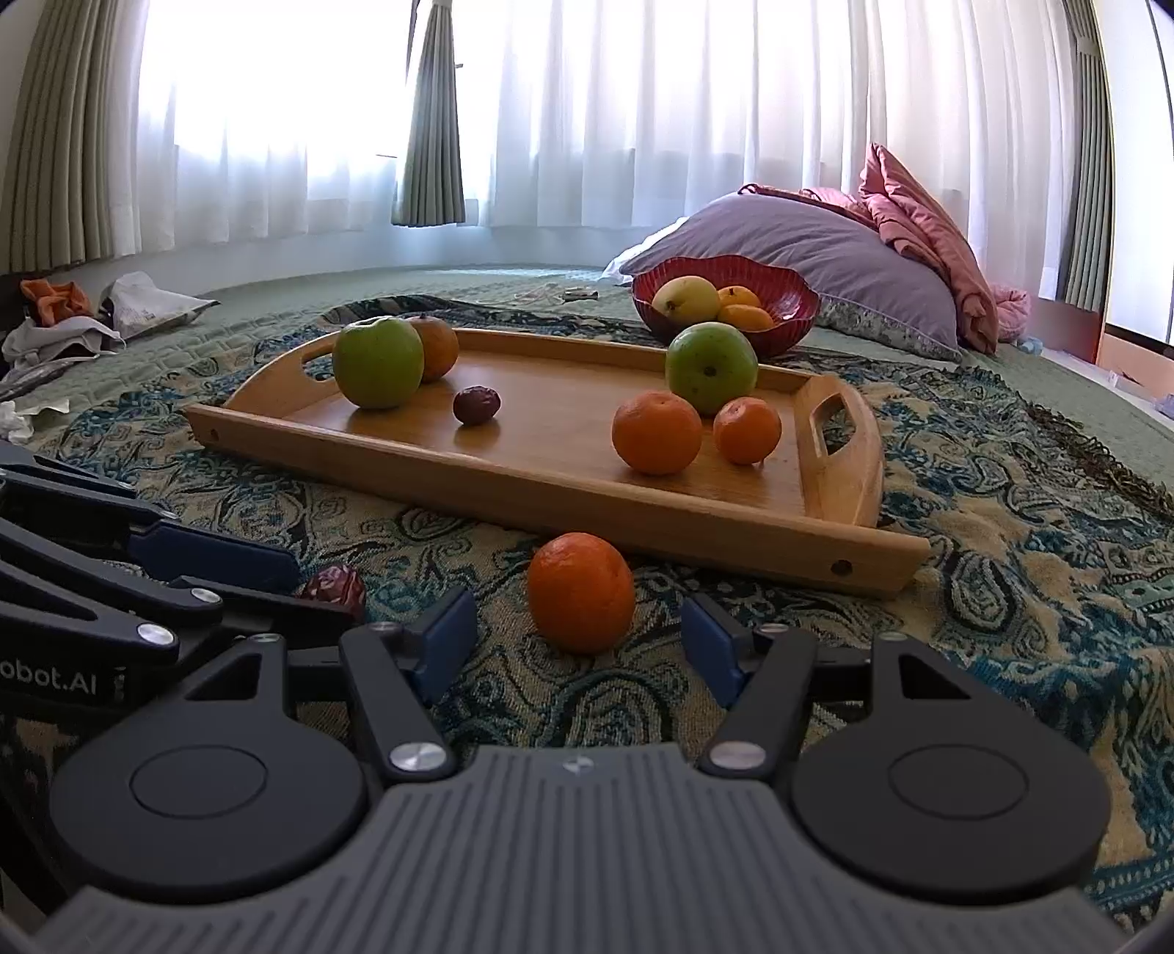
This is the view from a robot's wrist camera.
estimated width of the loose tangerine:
3.0 centimetres.
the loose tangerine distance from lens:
14.4 centimetres.
